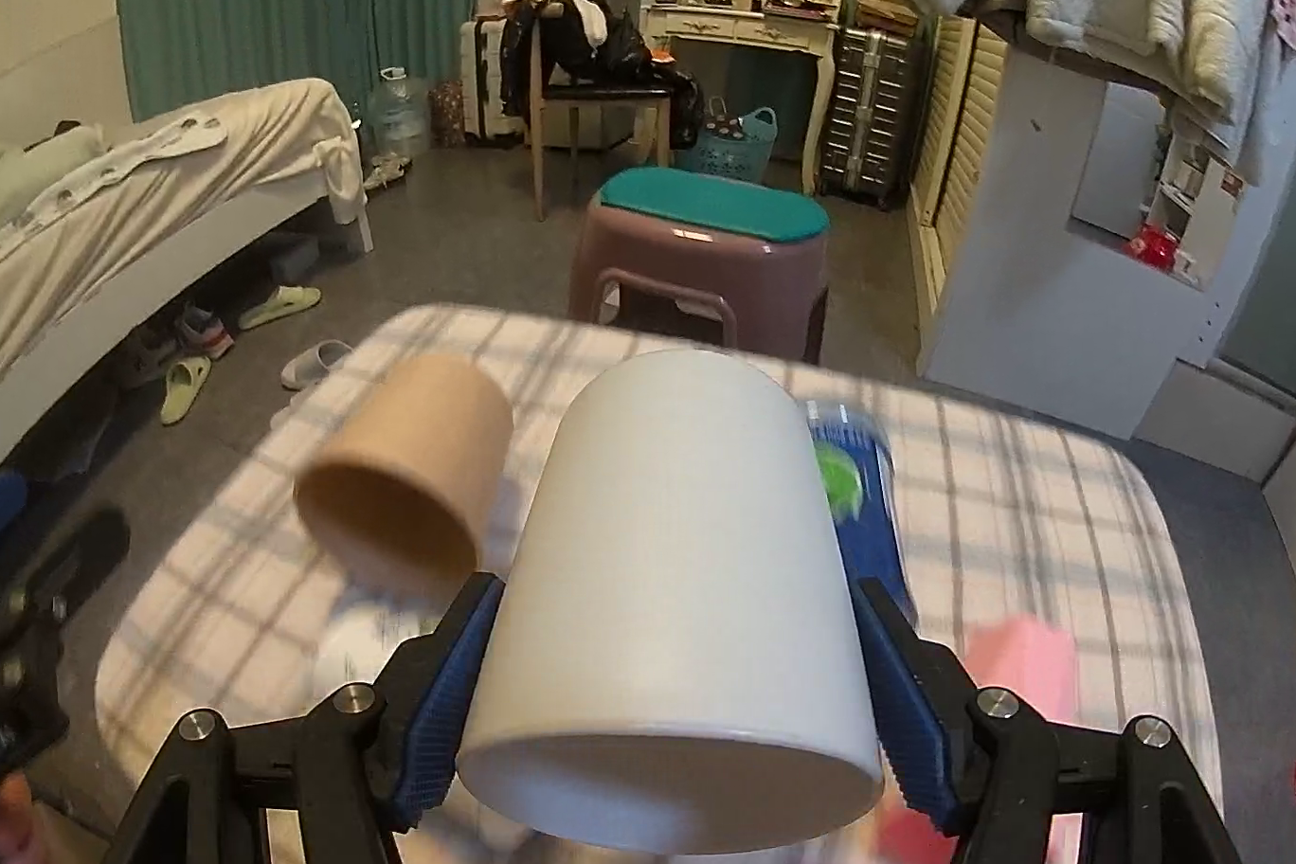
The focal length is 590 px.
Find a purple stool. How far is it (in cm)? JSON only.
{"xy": [705, 247], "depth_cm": 67.2}
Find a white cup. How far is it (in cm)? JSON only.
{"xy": [677, 600], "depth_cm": 8.0}
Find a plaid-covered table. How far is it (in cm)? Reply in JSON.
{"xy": [1038, 512], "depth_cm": 30.0}
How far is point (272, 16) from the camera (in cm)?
195.9
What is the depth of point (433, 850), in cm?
16.0
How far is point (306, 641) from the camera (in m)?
0.22
